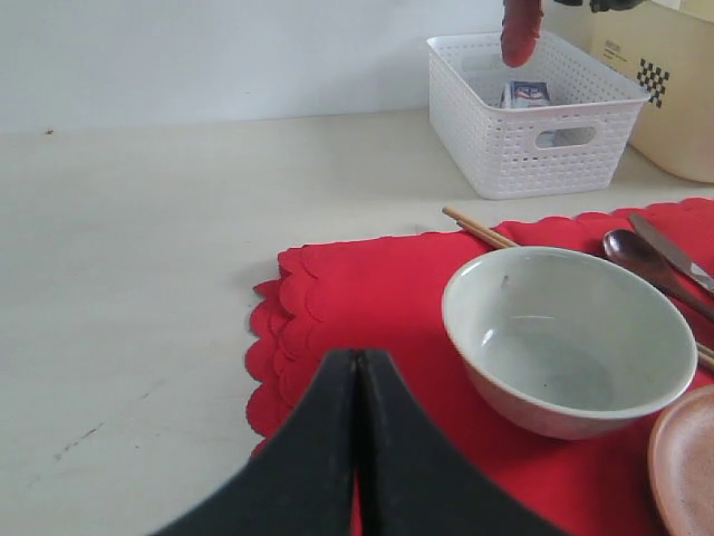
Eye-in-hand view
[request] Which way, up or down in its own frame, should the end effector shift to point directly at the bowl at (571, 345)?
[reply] Down
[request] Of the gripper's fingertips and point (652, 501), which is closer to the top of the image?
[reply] The gripper's fingertips
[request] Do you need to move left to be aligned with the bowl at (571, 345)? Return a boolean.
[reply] False
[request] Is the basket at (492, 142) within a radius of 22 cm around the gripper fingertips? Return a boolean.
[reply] False
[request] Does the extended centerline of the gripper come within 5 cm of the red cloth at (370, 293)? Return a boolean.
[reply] False
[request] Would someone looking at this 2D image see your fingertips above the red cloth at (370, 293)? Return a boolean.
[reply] False
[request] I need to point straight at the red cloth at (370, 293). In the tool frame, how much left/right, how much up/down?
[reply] Right by 1.0 cm, then down by 9.8 cm
